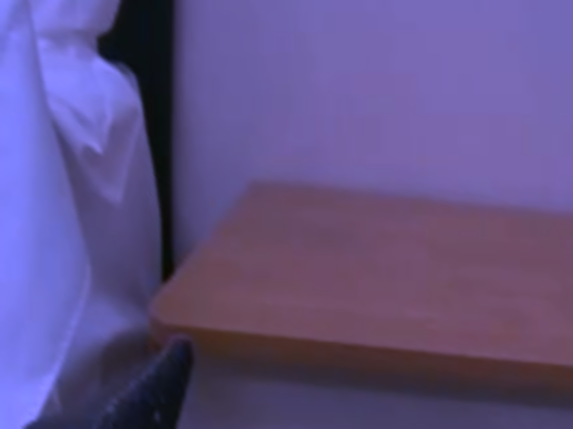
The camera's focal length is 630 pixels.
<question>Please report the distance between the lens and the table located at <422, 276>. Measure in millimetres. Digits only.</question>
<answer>495</answer>
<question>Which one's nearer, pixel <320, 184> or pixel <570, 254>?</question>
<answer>pixel <570, 254></answer>
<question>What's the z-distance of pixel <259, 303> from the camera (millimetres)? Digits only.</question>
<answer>445</answer>
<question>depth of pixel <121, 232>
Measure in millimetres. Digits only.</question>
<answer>549</answer>
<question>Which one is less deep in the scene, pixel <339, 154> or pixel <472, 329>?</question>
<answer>pixel <472, 329></answer>
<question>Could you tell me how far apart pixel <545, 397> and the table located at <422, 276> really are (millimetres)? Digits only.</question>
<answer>132</answer>
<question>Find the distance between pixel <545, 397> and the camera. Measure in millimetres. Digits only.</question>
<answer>392</answer>
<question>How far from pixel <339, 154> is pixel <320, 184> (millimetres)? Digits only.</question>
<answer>35</answer>
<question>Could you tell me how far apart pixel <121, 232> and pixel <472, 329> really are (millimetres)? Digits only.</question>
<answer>295</answer>
